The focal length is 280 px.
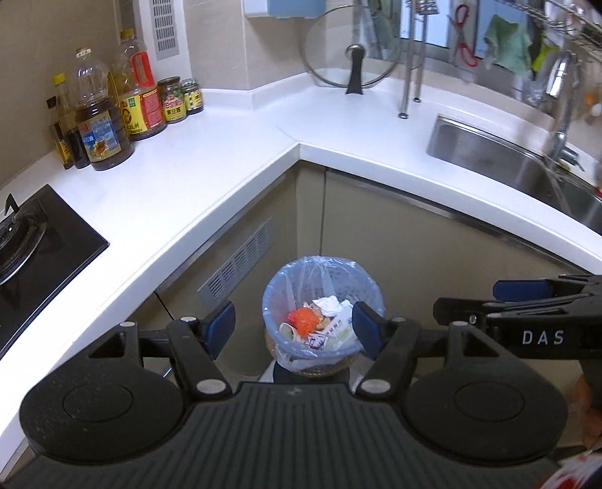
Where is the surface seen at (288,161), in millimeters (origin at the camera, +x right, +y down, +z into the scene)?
(-9, -148, 523)

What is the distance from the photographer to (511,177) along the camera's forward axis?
2.250 feet

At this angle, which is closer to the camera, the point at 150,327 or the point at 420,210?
the point at 150,327

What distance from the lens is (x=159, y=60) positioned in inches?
23.37

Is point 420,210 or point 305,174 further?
point 305,174

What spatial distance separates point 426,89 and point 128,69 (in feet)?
3.006

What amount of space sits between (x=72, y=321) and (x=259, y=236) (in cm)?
39.1

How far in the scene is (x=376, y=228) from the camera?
583 millimetres

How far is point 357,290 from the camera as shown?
24.12 inches

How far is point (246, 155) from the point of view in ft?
1.651

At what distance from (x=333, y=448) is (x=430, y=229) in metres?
0.535

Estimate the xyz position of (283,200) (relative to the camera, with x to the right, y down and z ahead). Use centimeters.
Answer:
(-2.1, -8.4, 61.0)

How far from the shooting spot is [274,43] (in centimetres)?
64.6

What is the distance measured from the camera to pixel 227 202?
1.336 feet

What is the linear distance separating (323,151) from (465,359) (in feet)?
1.633

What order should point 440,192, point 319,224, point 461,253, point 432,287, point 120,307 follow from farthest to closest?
point 319,224, point 432,287, point 461,253, point 440,192, point 120,307

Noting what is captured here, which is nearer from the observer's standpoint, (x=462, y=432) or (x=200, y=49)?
(x=462, y=432)

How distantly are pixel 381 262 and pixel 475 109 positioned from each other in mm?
659

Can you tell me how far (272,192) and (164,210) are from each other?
0.227m

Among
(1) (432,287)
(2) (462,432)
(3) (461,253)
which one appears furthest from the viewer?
(1) (432,287)

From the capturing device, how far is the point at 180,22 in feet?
1.889

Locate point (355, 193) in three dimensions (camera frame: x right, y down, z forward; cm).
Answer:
(12.7, -9.2, 56.0)

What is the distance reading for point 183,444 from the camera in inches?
1.59
